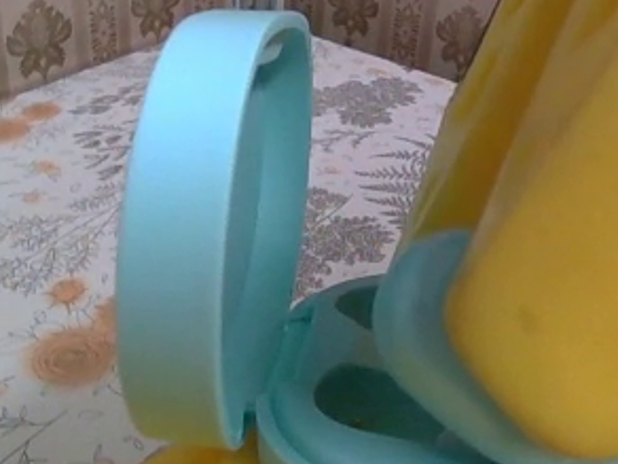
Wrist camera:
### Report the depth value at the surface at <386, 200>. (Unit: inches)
24.0 in.

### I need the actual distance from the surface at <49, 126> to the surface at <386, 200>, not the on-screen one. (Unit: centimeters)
27.1 cm.

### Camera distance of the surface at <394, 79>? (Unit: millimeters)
796 mm.

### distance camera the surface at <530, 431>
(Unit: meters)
0.058 m.

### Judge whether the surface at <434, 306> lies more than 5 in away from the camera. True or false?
False.

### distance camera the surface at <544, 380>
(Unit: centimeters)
5.5 cm.

